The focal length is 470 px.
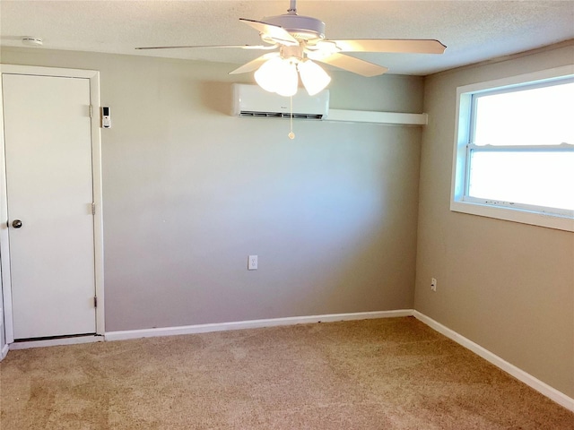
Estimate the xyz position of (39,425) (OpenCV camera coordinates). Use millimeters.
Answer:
(-1315, 1124, 2525)

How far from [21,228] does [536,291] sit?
355 centimetres

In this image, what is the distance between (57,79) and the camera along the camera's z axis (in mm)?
3357

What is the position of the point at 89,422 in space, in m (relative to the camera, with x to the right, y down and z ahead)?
(-1.07, 1.13, 2.57)

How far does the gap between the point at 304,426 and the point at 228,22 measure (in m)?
2.21

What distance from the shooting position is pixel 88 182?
3.51m

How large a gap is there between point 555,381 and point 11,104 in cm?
400

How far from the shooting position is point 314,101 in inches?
147

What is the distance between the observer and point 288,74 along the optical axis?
6.27 ft

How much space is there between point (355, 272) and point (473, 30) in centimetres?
227

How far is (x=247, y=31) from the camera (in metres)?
2.68

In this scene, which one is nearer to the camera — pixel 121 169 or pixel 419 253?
pixel 121 169

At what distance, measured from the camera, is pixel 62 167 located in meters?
3.44

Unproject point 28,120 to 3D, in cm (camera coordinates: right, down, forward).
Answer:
(-182, -66, 333)

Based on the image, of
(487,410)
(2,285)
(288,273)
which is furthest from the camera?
(288,273)

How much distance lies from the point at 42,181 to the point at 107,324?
3.88ft

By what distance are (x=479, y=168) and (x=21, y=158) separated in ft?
11.1

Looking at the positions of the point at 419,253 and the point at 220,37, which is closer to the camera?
the point at 220,37

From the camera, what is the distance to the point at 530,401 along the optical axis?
2896mm

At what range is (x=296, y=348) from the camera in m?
3.59

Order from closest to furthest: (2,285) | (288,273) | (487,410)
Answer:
(487,410), (2,285), (288,273)

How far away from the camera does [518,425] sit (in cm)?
265
